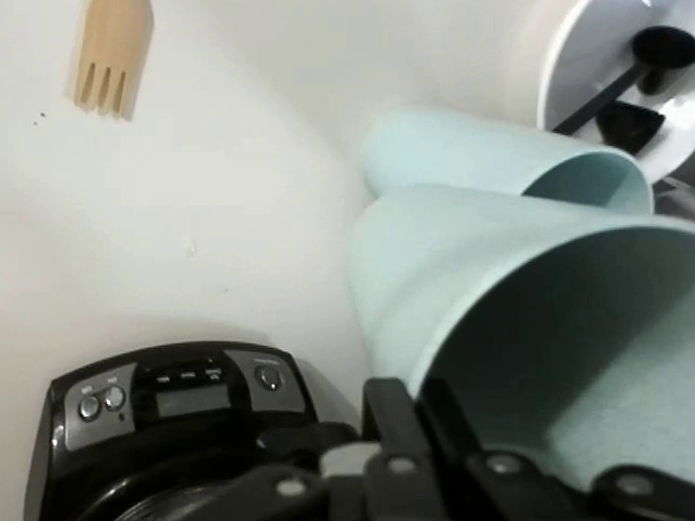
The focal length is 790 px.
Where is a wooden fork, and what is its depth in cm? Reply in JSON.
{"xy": [117, 28], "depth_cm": 33.7}
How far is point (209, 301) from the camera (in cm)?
42.3
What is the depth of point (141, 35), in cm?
34.2
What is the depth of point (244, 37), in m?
0.359
